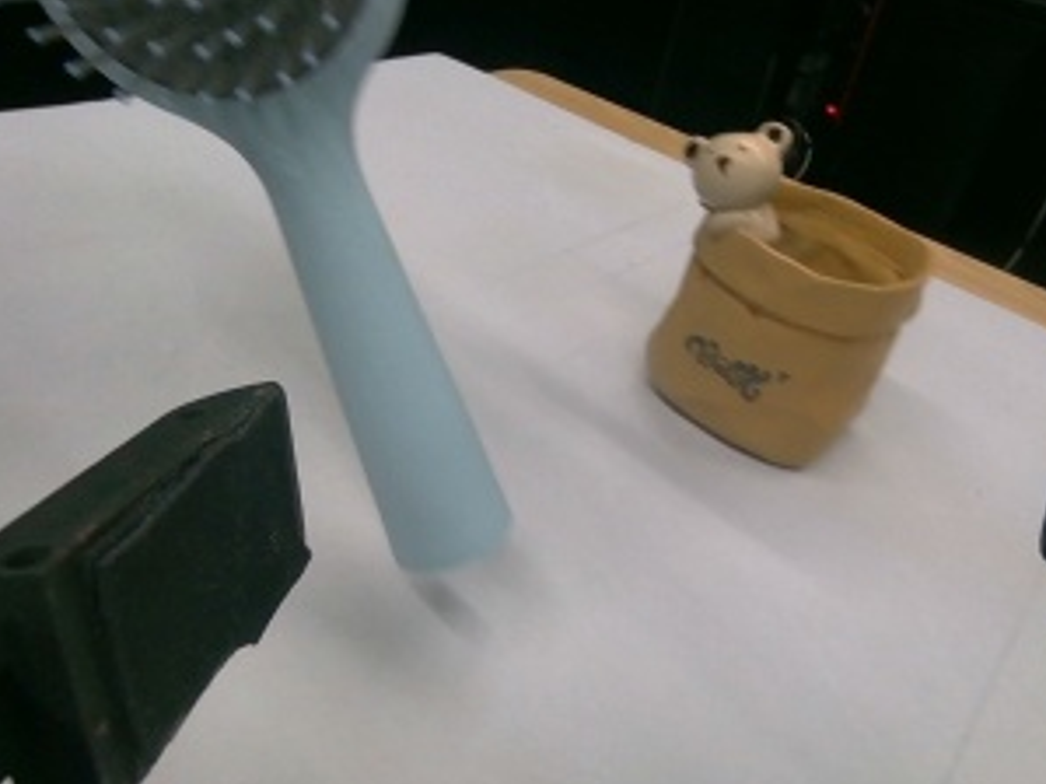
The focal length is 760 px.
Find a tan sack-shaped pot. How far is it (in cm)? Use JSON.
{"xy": [792, 309], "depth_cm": 23.5}
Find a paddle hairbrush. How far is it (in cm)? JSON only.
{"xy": [239, 47], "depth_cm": 13.8}
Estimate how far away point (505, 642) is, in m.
0.200
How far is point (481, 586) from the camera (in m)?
0.213
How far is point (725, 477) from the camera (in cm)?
26.4
